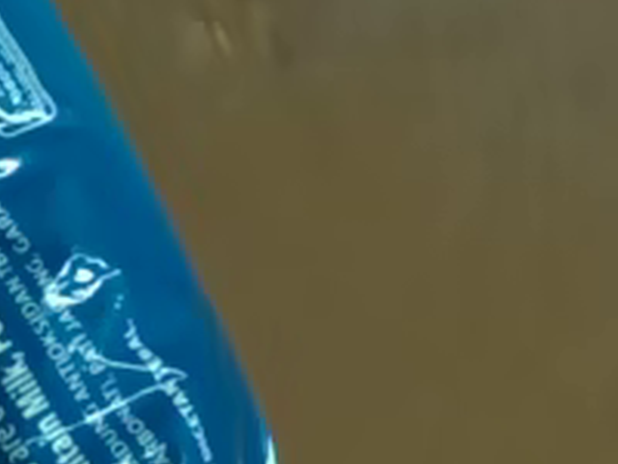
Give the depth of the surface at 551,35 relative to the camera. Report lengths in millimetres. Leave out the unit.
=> 189
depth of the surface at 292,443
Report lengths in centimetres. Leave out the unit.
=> 27.3
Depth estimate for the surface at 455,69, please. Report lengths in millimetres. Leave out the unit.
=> 195
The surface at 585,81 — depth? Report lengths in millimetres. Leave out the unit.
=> 195
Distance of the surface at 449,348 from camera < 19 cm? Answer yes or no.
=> no
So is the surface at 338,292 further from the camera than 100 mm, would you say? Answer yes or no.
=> yes
